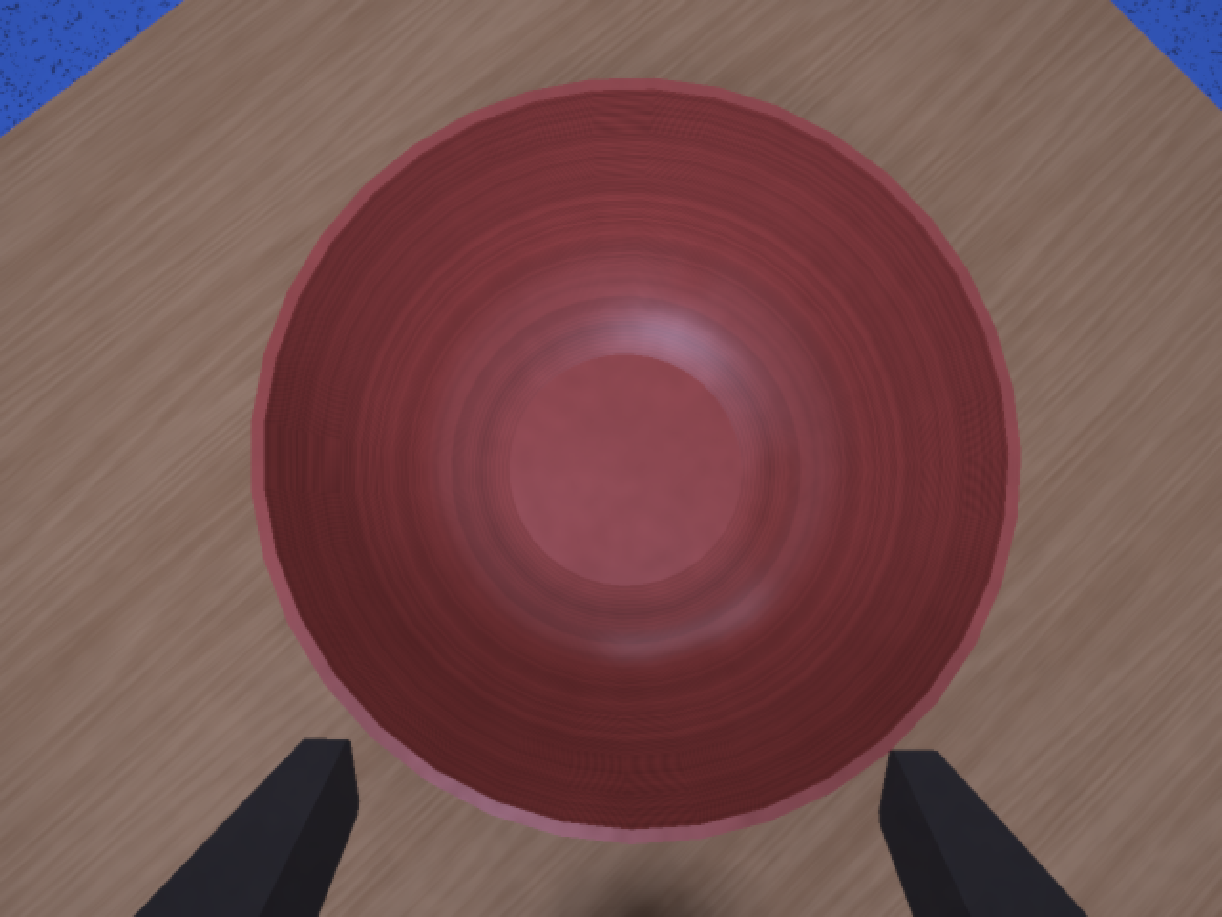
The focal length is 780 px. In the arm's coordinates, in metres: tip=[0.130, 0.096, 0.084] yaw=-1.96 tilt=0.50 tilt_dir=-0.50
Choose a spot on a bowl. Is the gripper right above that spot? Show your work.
Bowl: pixel (634, 461)
Spot straight below the gripper: (598, 674)
Offset right in the image ≈ 0.011 m
Offset up in the image ≈ 0.063 m
Image right, in the arm's axes = (cos(yaw), sin(yaw)) = (cos(-1.96), sin(-1.96)) = (-0.379, -0.925)
Image up, in the arm's axes = (-sin(yaw), cos(yaw)) = (0.925, -0.379)
Move = offset right · image right + offset up · image up = 0.011 · (-0.379, -0.925) + 0.063 · (0.925, -0.379) = (0.054, -0.034) m
Goal = tip + move = (0.130, 0.096) + (0.054, -0.034) = (0.184, 0.062) m
Distance to move = √(0.054² + (-0.034)²) = 0.064 m
Lined up (within 0.02 m)? 0.064 ≥ 0.02, so no
